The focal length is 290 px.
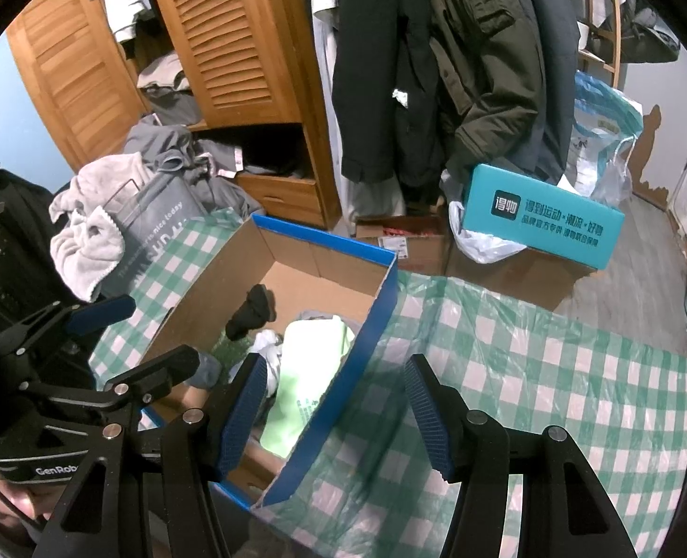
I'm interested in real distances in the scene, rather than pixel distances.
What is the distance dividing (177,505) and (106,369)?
0.565 metres

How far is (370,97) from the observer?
489 mm

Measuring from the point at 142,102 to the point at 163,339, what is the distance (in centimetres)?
111.4

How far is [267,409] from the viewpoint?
0.292 meters

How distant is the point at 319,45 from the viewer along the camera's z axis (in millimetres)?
492

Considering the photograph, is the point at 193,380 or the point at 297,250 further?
the point at 297,250

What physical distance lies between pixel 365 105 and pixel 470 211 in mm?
291

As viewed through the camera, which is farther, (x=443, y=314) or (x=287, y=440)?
(x=443, y=314)

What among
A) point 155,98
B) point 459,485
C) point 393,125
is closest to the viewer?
point 459,485

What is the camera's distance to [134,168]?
23.66 inches

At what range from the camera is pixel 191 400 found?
35.9 centimetres

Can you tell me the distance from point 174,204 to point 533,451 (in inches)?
29.09

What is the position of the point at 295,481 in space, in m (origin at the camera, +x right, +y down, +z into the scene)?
(-0.052, 0.222, 0.260)

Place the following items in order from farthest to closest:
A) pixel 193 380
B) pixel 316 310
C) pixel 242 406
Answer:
pixel 316 310 → pixel 193 380 → pixel 242 406

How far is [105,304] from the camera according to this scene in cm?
15.4

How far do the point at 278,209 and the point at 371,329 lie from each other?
81.0 cm

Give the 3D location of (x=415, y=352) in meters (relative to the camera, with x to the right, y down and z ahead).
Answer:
(0.091, 0.092, 0.352)

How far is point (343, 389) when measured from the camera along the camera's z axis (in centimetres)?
29.4

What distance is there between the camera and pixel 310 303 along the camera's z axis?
0.431m

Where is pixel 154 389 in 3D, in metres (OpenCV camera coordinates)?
(-0.085, 0.049, 0.104)

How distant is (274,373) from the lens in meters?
0.302

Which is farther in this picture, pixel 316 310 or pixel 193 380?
pixel 316 310

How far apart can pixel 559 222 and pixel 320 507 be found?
60.0 cm
